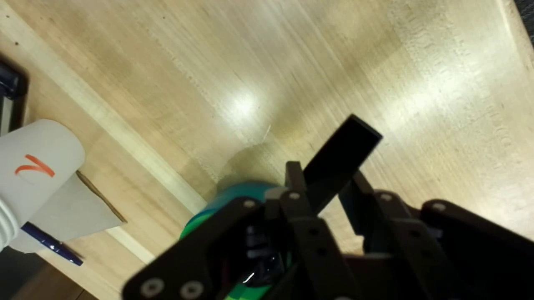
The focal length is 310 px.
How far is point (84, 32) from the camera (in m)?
0.229
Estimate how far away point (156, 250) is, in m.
0.371
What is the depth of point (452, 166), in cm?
21.6
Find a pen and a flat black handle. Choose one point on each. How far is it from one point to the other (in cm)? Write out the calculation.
Pen: pixel (51, 243), depth ≈ 40.8 cm
Flat black handle: pixel (351, 140), depth ≈ 14.1 cm
Offset across the image ≈ 35.0 cm
Depth offset = 40.8 − 14.1 = 26.7 cm
Total distance = √(offset across the image² + depth offset²) = √(35.0² + 26.7²) = 44.0 cm
